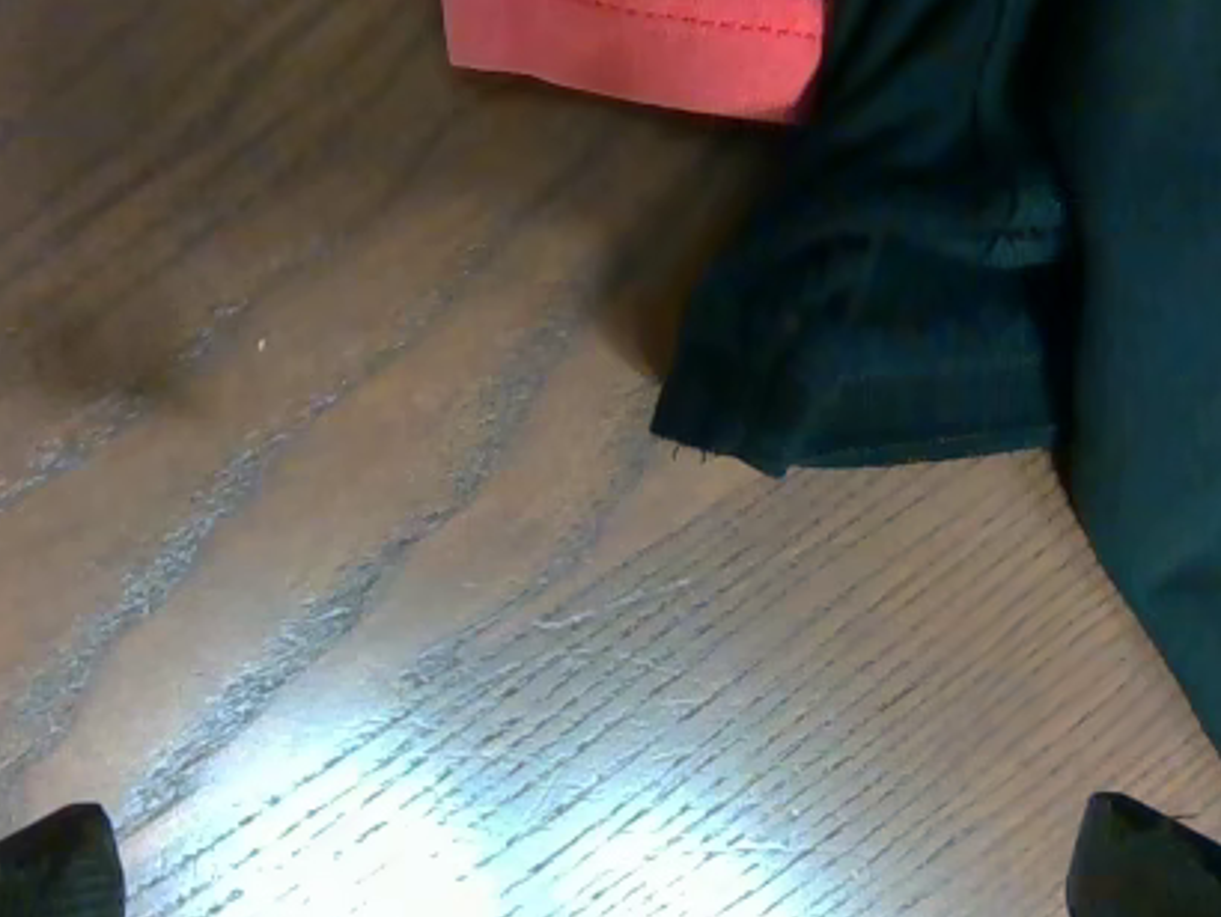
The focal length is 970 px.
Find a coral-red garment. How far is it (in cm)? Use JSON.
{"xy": [692, 52], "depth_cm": 14.0}
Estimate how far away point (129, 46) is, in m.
0.139
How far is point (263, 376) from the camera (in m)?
0.152
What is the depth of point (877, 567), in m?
0.178
